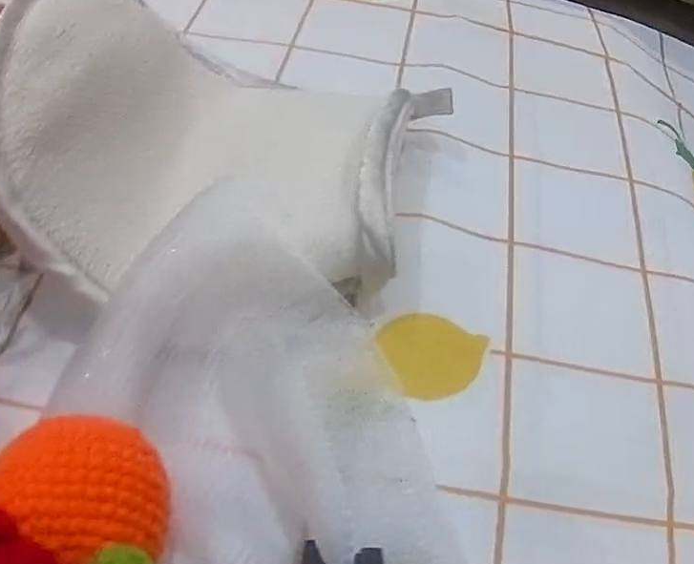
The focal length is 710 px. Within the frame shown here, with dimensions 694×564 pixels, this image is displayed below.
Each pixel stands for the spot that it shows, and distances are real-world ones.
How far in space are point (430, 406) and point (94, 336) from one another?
9.1 centimetres

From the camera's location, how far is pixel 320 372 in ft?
0.52

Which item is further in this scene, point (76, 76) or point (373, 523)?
point (76, 76)

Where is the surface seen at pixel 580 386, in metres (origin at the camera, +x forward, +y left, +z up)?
(0.201, -0.069, -0.029)

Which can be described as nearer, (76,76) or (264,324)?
(264,324)

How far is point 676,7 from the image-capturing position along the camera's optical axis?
402 mm

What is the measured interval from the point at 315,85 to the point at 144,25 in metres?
0.08

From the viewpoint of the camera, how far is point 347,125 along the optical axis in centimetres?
22.9

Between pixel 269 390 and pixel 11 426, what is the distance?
0.08 metres

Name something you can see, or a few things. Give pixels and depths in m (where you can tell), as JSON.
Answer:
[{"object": "white cotton mitt", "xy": [164, 156], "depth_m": 0.225}, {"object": "sheer white mesh cloth", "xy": [260, 365]}, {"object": "lemon-print checked sheet", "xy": [596, 230], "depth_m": 0.247}]

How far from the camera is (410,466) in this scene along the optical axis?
16.3 cm

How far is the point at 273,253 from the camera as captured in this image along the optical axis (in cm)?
16.6

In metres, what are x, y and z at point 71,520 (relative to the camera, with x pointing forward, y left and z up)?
(0.125, 0.054, -0.045)

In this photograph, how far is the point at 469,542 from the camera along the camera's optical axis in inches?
6.55

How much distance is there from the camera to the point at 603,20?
0.37 meters

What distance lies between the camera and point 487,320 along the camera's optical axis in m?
0.21

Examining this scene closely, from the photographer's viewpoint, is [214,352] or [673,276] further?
[673,276]

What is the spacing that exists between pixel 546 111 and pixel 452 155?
0.06 metres
